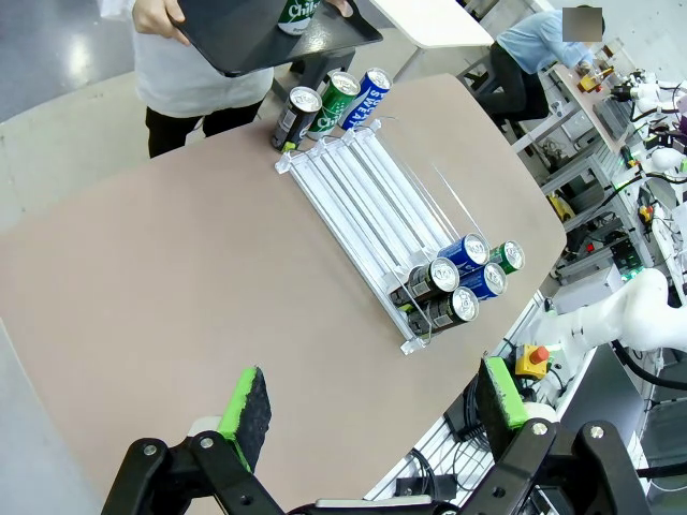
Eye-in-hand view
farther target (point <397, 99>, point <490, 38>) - point <490, 38>
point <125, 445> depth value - 388 mm
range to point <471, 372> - 663 mm
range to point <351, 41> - 654 mm
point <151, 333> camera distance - 454 mm
